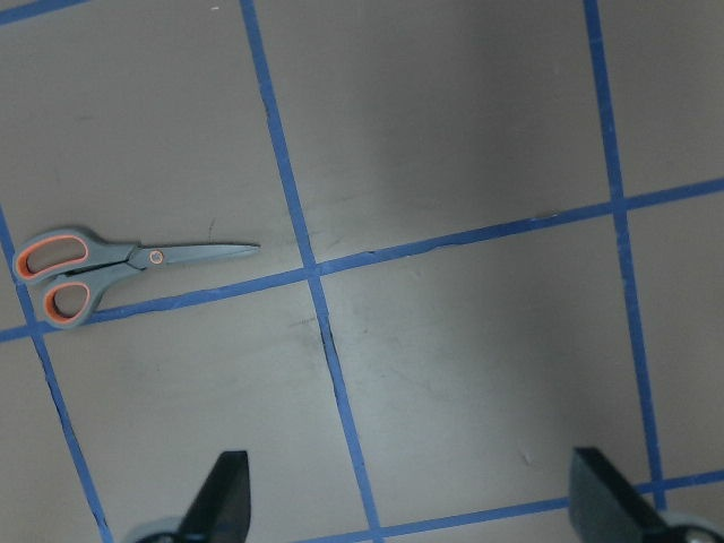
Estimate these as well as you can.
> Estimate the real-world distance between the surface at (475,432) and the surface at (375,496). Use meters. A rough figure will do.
roughly 0.10 m
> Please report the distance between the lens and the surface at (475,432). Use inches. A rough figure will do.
roughly 17 in
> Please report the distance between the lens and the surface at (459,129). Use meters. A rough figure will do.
roughly 0.40 m
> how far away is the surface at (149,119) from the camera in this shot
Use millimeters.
roughly 408 mm
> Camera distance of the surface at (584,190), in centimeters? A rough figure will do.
roughly 40 cm
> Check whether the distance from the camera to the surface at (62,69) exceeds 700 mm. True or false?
false
